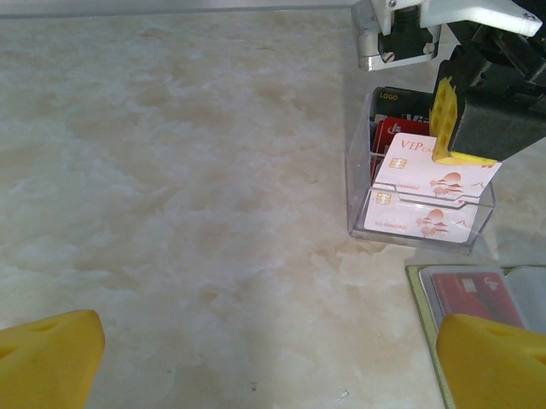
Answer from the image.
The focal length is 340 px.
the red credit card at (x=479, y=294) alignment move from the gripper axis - Right by 156 millimetres and down by 95 millimetres.
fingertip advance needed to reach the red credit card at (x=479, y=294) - 126 millimetres.
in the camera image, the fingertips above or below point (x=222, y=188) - Below.
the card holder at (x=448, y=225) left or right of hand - Right.
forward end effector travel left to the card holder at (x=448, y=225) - 171 millimetres.
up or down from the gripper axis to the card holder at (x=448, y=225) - Down.
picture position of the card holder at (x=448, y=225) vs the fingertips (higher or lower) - Higher.
